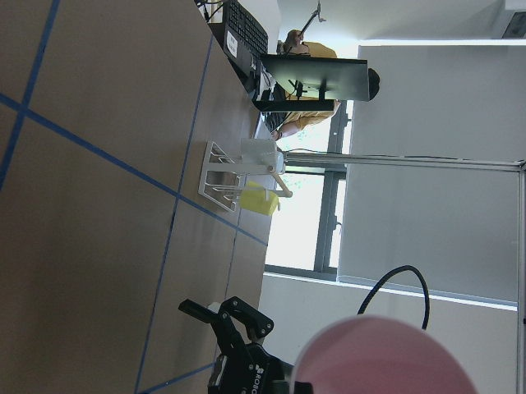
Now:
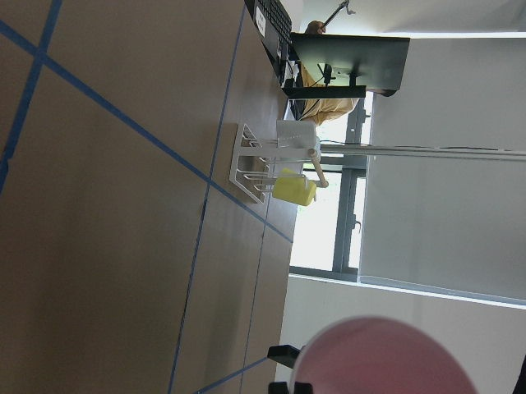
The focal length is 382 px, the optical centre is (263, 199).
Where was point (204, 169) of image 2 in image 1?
[172, 185]
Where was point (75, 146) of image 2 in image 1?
[52, 178]
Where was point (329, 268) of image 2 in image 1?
[311, 268]
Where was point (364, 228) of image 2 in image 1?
[344, 230]
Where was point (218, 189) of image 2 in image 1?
[187, 201]
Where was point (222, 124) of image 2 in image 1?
[190, 144]
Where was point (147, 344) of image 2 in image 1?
[118, 339]
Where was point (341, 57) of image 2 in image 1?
[309, 75]
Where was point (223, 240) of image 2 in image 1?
[192, 246]
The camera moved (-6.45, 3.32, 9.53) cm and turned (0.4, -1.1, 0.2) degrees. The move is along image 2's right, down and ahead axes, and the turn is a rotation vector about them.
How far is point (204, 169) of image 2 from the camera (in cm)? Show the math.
Same point in image 1: (172, 185)
Lens distortion: small
With the camera's turn undone = (172, 185) rotated by (-0.4, 1.1, -0.2) degrees = (180, 188)
Disparity in x = 180 - 204 = -24 px
Pixels from centre = 180 - 263 = -83 px
Depth = (focal length * move right - pixels from centre * move ahead) / disparity = (382 * (-6.45) - (-83) * 9.53) / (-24) = (-2463.9 - (-790.99)) / (-24) = -1672.91 / (-24) = 69.7 cm
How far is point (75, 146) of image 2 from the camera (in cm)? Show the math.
Same point in image 1: (52, 178)
Lens distortion: small
With the camera's turn undone = (52, 178) rotated by (-0.4, 1.1, -0.2) degrees = (61, 182)
Disparity in y = 182 - 146 = 36 px
Pixels from centre = 182 - 199 = -17 px
Depth = (focal length * move down - pixels from centre * move ahead) / disparity = (382 * 3.32 - (-17) * 9.53) / 36 = (1268.24 - (-162.01)) / 36 = 1430.25 / 36 = 39.7 cm
